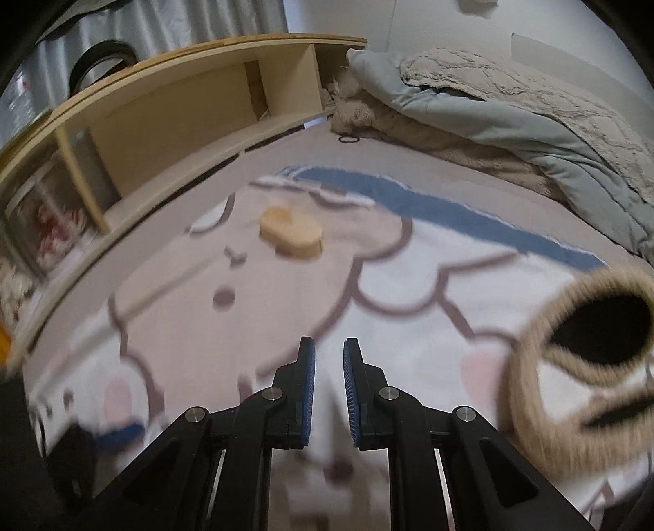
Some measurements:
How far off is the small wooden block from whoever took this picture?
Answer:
0.257 m
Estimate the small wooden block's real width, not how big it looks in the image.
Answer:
0.051 m
